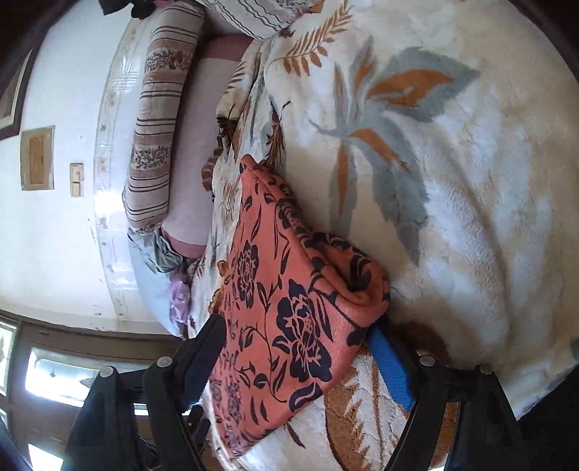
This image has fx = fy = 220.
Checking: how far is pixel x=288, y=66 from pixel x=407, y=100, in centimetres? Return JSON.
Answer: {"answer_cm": 22.4}
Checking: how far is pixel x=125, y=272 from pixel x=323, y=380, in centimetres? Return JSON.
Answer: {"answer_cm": 132.2}
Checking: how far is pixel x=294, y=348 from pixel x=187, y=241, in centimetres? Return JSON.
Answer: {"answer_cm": 71.1}
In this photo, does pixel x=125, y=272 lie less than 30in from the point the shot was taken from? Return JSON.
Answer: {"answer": false}
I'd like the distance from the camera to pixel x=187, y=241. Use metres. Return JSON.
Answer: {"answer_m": 0.731}
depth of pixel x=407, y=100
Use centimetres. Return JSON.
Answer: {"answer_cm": 8.3}
